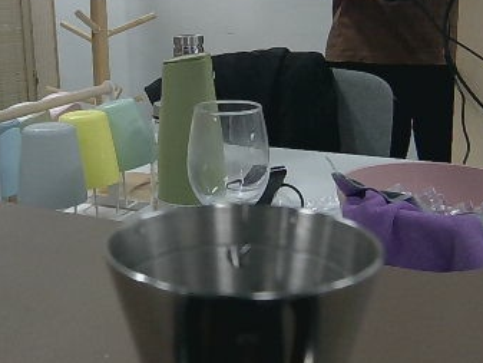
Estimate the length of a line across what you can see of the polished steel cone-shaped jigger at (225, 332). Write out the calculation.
Physical span ≈ 6.8 cm
Endpoints: (132, 332), (356, 332)
Span in the image = 356 - 132 = 224 px
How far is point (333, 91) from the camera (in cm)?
130.5
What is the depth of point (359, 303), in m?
0.203
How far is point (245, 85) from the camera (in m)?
1.331
